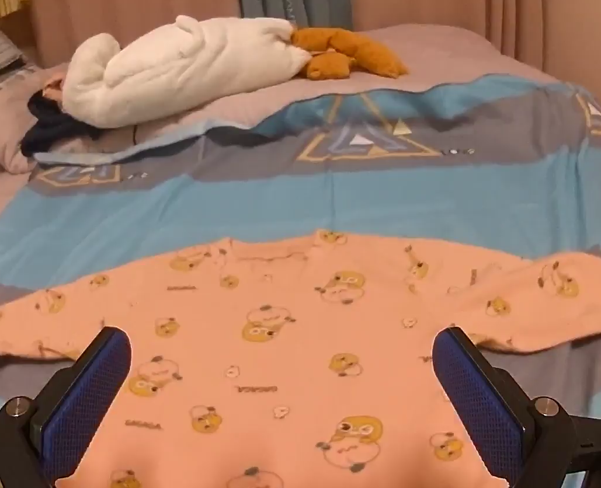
The surface at [281, 46] or the surface at [586, 257], which one's closer?
Answer: surface at [586, 257]
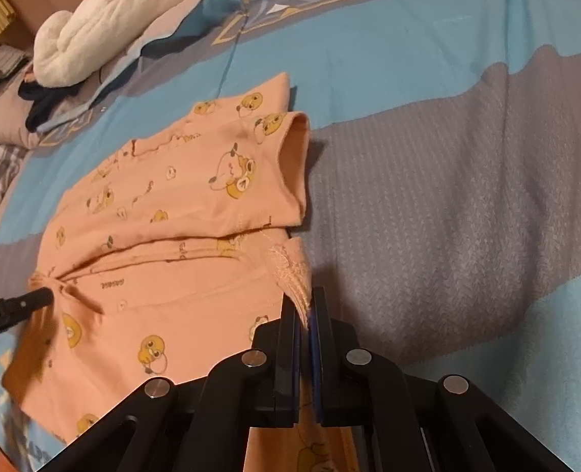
The surface at [218, 297] or the surface at [424, 350], which one's closer?
Answer: surface at [424, 350]
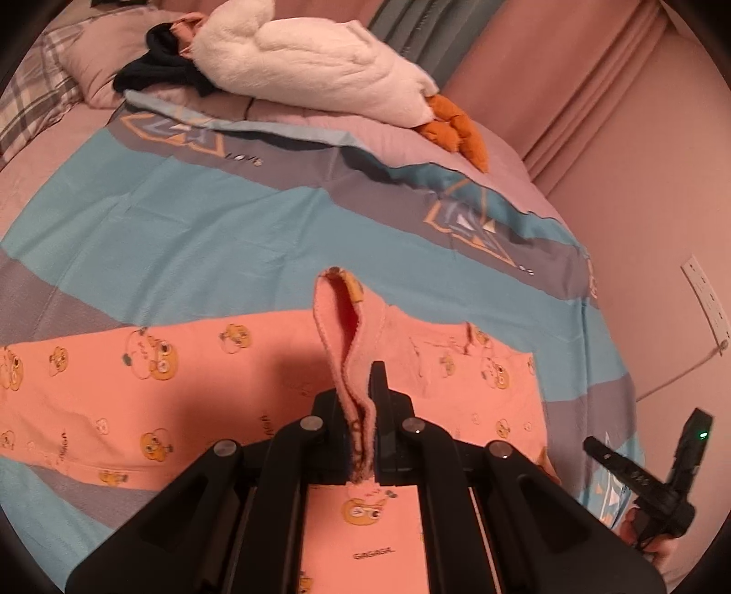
The surface at [553, 502] or the surface at [293, 154], which one's closer?
Answer: surface at [553, 502]
